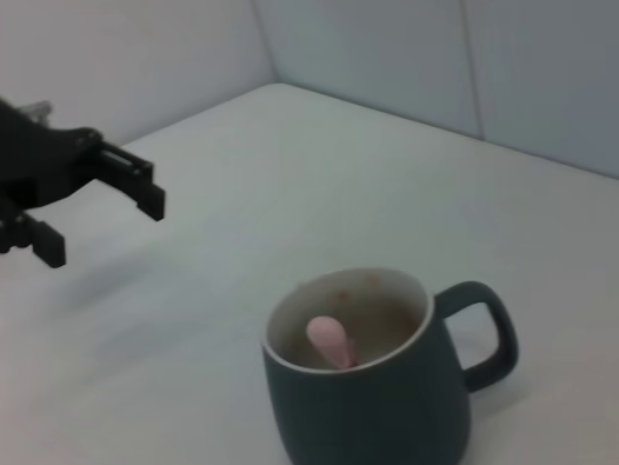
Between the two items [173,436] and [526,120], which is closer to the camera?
[173,436]

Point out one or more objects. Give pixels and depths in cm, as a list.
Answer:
- cup [381, 382]: 31.5 cm

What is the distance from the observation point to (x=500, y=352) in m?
0.378

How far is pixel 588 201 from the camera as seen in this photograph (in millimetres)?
521

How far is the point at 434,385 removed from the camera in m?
0.333

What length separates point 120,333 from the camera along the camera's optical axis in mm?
547

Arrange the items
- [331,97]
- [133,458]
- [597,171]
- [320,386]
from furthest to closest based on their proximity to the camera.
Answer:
1. [331,97]
2. [597,171]
3. [133,458]
4. [320,386]

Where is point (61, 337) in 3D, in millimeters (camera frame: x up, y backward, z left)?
(-83, -564, 195)

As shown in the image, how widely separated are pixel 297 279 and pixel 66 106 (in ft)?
1.601

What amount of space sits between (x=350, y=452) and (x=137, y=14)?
71.7 cm

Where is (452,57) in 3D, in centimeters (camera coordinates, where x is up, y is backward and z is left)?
(15.4, -63.3, -12.6)

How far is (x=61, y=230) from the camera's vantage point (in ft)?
2.450

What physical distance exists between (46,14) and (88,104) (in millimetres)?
112

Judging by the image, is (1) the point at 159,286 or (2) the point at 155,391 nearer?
(2) the point at 155,391

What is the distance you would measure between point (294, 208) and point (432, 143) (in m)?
0.149

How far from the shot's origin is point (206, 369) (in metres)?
0.479

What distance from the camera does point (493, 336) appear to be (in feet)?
1.410

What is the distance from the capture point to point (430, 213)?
1.875 feet
